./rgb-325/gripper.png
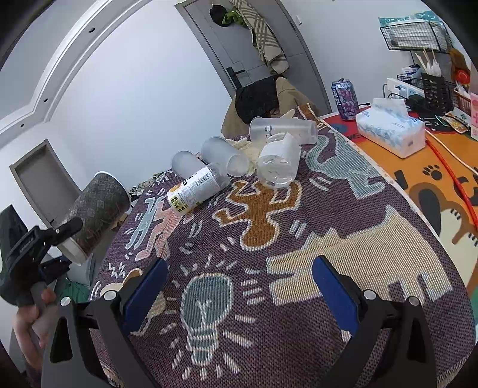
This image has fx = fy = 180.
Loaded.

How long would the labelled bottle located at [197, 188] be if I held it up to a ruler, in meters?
0.116 m
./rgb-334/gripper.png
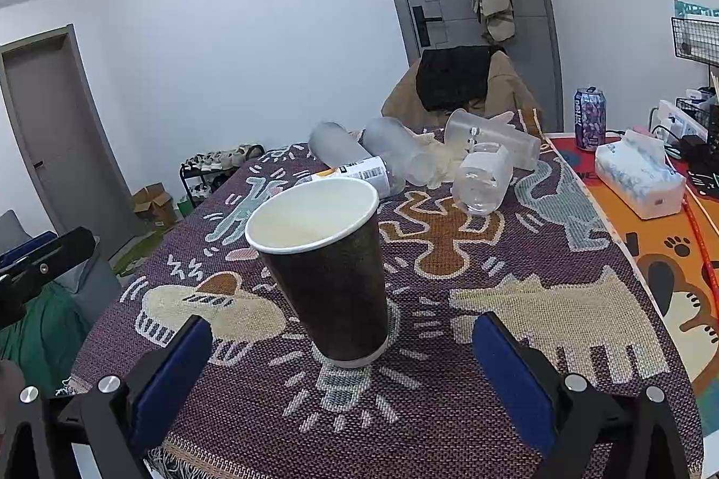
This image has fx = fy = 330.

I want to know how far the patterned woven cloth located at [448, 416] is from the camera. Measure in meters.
0.190 m
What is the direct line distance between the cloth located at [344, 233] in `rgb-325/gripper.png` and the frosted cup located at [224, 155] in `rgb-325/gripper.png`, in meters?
0.302 m
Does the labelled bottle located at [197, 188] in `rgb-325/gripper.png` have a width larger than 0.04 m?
yes
